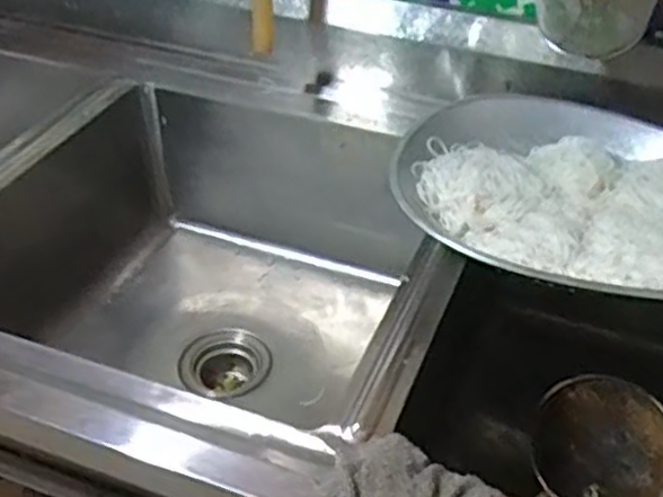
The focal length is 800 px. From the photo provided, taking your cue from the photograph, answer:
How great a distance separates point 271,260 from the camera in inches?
44.45

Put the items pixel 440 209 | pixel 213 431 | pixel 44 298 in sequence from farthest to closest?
1. pixel 44 298
2. pixel 440 209
3. pixel 213 431

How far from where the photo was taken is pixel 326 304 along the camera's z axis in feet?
3.624

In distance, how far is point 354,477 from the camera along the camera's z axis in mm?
556

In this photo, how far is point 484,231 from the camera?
78.0cm

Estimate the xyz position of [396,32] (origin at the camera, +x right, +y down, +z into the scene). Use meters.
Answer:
(0.082, -0.272, 1.000)

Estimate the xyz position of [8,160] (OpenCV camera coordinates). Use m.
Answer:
(-0.369, -0.100, 0.922)

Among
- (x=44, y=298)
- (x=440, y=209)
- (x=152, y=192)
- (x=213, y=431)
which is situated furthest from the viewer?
(x=152, y=192)

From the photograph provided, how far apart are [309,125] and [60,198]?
0.322 metres

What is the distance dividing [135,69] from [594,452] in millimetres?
800

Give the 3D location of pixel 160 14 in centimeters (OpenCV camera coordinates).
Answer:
(-24.2, -33.3, 113.8)

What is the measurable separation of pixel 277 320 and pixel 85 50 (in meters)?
0.522

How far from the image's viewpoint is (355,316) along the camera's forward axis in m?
1.093

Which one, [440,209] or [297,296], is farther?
[297,296]

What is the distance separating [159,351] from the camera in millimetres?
1024

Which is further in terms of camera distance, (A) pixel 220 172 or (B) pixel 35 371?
(A) pixel 220 172

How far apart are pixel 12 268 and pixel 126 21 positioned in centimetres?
44.3

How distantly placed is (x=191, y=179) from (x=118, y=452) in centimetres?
56.8

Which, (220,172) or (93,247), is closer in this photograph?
(93,247)

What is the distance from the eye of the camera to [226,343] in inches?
40.58

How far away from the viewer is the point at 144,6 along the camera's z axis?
3.730 ft

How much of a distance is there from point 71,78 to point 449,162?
0.679 metres

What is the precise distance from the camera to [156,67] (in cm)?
115.4
